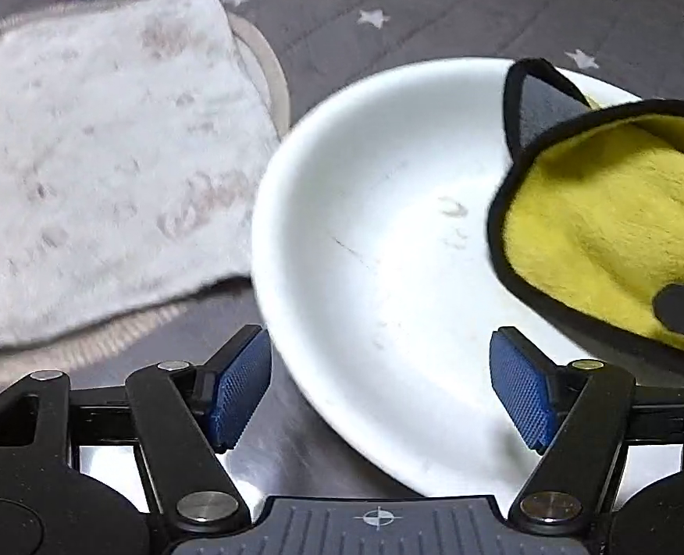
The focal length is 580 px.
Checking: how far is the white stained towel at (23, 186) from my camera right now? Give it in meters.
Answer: 0.262 meters
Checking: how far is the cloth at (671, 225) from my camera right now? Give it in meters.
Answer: 0.166 meters
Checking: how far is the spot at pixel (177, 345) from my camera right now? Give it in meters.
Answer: 0.214 meters
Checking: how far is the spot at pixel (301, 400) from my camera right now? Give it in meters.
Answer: 0.203 meters
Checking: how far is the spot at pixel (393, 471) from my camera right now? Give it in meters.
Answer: 0.152 meters
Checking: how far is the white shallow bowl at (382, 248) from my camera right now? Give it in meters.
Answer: 0.237 meters
